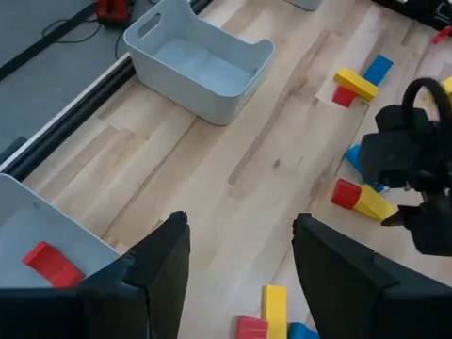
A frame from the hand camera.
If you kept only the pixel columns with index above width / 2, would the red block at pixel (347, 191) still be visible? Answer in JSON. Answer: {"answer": "yes"}
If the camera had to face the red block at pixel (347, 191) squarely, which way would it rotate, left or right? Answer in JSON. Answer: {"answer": "right"}
